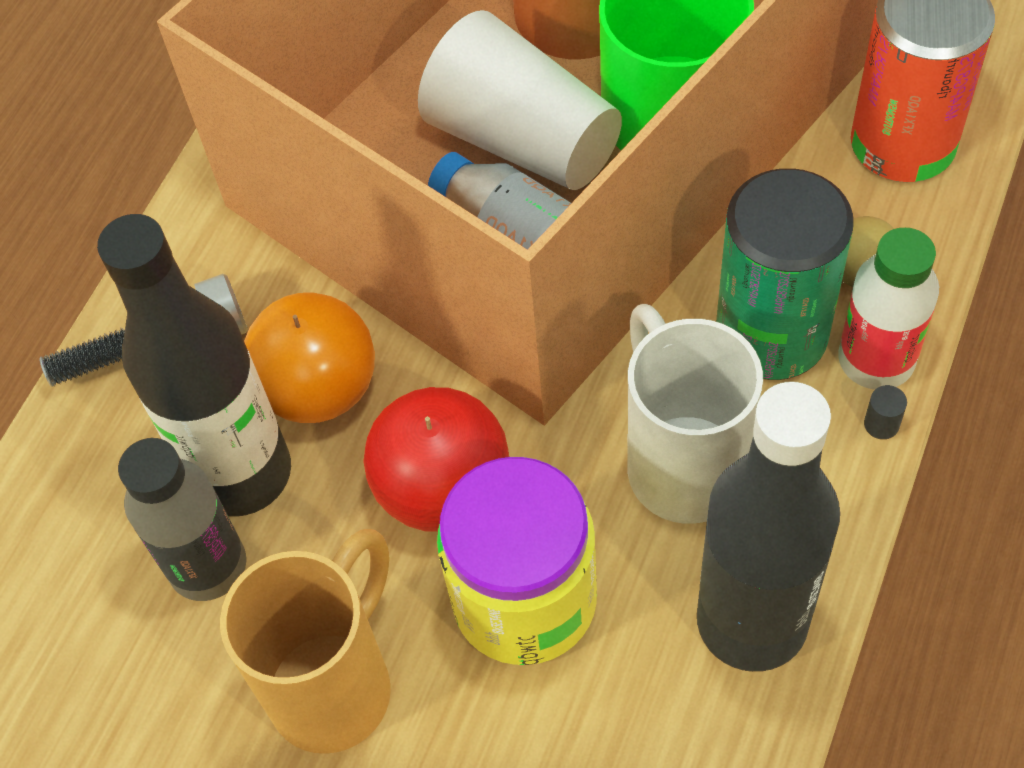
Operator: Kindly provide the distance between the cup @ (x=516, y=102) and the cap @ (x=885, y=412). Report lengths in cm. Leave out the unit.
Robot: 28.2
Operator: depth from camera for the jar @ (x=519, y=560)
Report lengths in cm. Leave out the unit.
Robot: 75.6
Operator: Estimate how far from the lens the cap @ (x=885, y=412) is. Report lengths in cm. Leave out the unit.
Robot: 86.7
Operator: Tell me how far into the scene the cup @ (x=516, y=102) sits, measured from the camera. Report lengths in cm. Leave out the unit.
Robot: 93.5
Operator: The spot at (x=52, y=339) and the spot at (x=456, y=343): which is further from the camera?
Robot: spot at (x=52, y=339)
